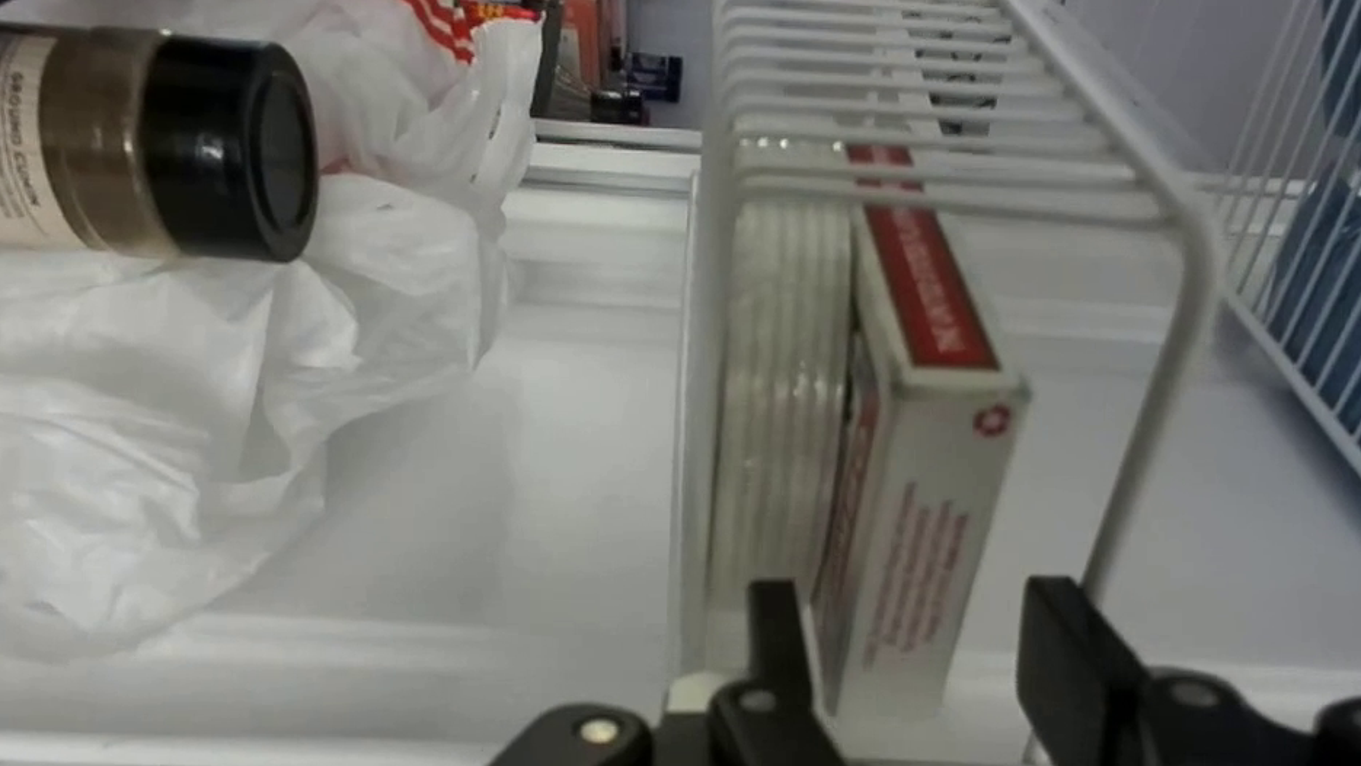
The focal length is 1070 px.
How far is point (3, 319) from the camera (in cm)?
22.6
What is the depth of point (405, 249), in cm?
25.3
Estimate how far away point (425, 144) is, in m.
0.290
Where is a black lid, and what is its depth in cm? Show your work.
Position in the image: (227, 118)
Edges: (221, 255), (238, 43)
Size in pixels = sqrt((238 - 221)^2 + (255 - 43)^2) = 213 px
Real size: about 4.1 cm
Depth = focal length * real size / size in pixels = 1070 * 4.1 / 213 = 20.6 cm
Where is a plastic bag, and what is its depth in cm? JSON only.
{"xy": [92, 399], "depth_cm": 20.1}
